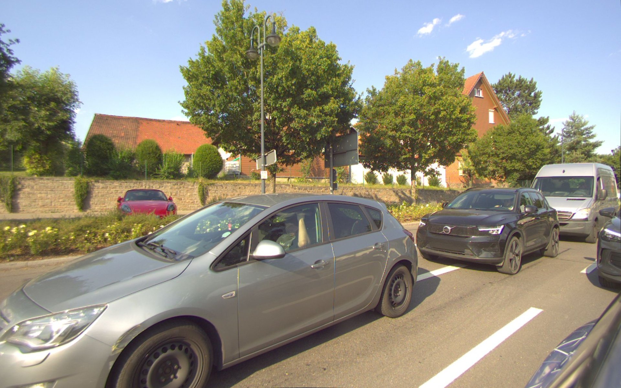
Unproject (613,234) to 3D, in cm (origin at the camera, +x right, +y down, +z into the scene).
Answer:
(477, 66, 499)

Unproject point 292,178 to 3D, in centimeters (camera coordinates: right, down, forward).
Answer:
(-119, -97, 2766)

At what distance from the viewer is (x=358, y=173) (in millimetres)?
30379

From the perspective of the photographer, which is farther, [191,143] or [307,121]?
[191,143]

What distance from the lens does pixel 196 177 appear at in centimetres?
2279

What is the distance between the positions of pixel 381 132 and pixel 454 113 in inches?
147

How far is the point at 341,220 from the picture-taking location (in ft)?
13.0

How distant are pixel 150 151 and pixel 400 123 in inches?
623

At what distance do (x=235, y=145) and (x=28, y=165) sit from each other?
14.2m

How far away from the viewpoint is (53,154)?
21644 millimetres

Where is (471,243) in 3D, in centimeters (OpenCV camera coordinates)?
(306, 95, 594)

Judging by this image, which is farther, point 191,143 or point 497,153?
point 191,143

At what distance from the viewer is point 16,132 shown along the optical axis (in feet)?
57.2

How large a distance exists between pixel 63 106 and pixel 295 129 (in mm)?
15377

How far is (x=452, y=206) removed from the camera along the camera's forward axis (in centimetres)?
733

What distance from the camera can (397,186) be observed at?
2829 centimetres

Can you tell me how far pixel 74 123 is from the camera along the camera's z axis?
66.3 feet

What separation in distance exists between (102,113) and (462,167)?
139 ft

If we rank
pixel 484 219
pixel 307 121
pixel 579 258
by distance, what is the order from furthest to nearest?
pixel 307 121 > pixel 579 258 > pixel 484 219

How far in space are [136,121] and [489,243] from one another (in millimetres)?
43536

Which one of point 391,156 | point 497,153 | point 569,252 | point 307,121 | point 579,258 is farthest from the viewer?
point 497,153

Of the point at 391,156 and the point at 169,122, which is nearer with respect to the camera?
the point at 391,156

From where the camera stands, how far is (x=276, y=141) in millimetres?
14150
